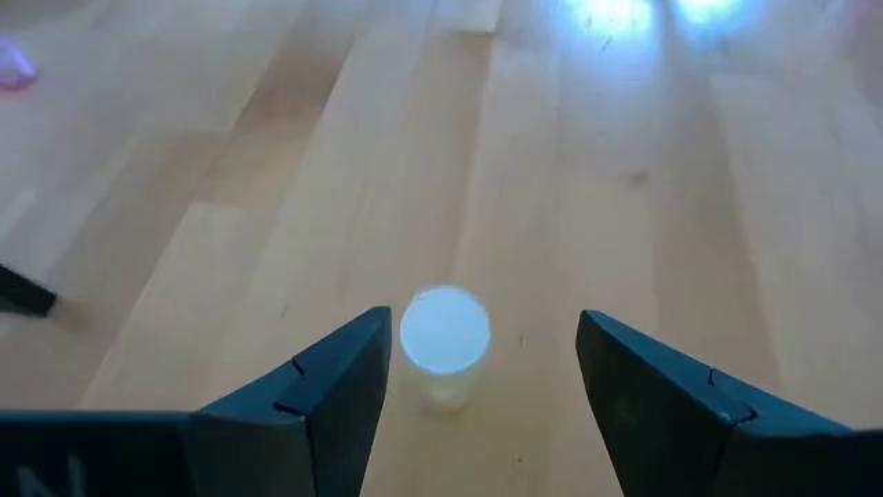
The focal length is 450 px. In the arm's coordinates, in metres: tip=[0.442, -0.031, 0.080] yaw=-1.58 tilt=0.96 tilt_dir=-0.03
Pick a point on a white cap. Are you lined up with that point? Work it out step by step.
White cap: at (446, 323)
Where the gripper would land if lowered vertically: (479, 365)
Gap right in the picture ≈ -0.010 m
Gap up in the picture ≈ 0.012 m
Picture right, in the arm's axes = (cos(yaw), sin(yaw)) = (cos(-1.58), sin(-1.58)) = (-0.009, -1.000)
Picture up, in the arm's axes = (-sin(yaw), cos(yaw)) = (1.000, -0.009)
Move = gap right · picture right + gap up · picture up = -0.010 · (-0.009, -1.000) + 0.012 · (1.000, -0.009) = (0.012, 0.010) m
Target = tip + move = (0.442, -0.031) + (0.012, 0.010) = (0.454, -0.021) m
Distance to move = √(0.012² + 0.010²) = 0.016 m
Lined up (within 0.02 m)? 0.016 < 0.02, so yes
